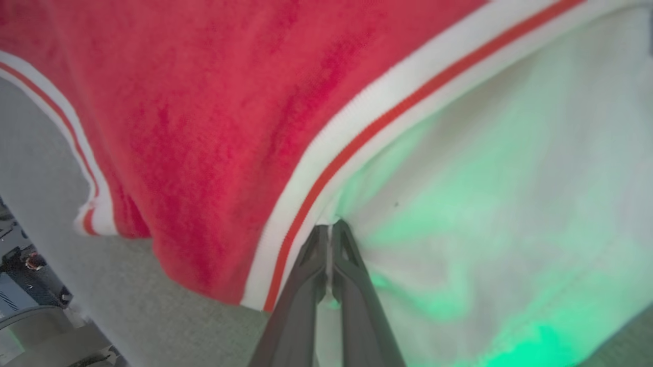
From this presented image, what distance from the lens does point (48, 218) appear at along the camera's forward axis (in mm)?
116

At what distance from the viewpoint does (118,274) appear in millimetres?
111

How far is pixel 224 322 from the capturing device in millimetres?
101

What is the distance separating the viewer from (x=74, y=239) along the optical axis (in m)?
0.114

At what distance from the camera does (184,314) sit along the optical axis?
10.4cm

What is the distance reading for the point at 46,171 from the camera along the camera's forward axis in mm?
116

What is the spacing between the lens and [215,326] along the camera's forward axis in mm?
102
